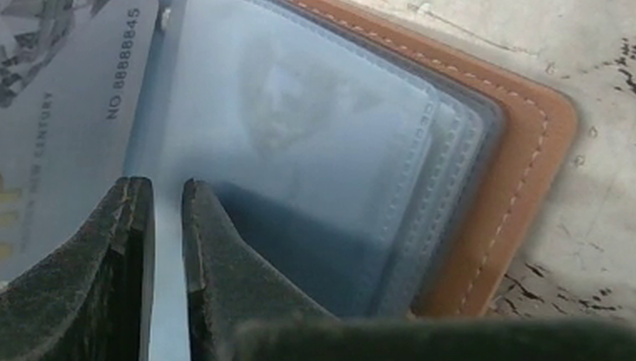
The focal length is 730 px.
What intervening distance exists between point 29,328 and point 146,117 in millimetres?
84

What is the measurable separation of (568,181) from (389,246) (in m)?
0.030

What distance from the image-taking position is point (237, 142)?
14.1 cm

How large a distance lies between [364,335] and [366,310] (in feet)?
0.325

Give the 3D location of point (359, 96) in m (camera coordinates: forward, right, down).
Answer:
(0.123, 0.007, -0.014)

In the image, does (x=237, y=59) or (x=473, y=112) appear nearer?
(x=473, y=112)

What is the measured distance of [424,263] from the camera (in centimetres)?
12.6

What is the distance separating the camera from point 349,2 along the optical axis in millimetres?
133

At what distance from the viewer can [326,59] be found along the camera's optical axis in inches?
4.94

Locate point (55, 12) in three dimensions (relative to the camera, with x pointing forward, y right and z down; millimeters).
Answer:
(123, -47, -30)

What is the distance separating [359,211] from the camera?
0.129 meters

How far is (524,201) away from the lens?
127mm

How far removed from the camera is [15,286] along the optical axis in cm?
8.8

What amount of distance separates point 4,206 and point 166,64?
0.144ft

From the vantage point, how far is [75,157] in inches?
5.74

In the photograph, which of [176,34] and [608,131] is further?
[176,34]

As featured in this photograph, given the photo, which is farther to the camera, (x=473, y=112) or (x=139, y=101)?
(x=139, y=101)

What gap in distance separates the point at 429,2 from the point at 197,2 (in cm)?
4.4

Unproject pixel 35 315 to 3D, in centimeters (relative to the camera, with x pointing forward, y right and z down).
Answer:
(7.9, -3.1, 1.5)

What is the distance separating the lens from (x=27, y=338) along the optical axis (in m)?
0.071

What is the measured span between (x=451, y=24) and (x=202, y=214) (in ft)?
0.174
